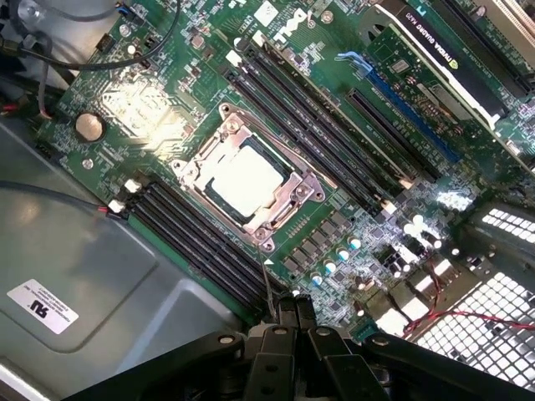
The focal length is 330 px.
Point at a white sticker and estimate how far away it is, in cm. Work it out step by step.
Pixel: (30, 294)
Edge pixels: (18, 285), (68, 325)
Size in the image = √((68 − 18)² + (325 − 285)²) = 64 px
True size ≈ 3.0 cm
Distance from the camera = focal length × true size / size in the image = 330 × 3.0 / 64 = 15.5 cm
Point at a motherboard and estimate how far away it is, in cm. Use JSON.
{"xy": [313, 144], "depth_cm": 24.1}
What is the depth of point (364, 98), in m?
0.222
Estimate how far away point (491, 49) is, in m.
0.215
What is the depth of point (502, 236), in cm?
20.9
